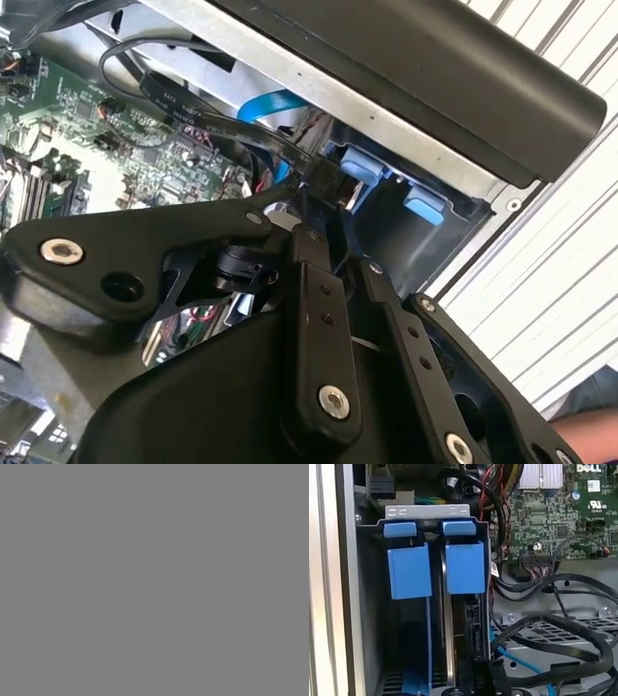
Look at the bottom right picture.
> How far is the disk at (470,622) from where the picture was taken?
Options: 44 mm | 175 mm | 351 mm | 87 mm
175 mm
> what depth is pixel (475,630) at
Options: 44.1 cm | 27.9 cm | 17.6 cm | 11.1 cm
17.6 cm
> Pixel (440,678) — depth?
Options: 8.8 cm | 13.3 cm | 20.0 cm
20.0 cm
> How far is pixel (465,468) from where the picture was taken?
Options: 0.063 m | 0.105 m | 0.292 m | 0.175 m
0.292 m
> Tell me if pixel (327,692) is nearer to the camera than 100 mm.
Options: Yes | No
No
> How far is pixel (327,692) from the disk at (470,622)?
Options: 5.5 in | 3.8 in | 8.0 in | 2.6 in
8.0 in
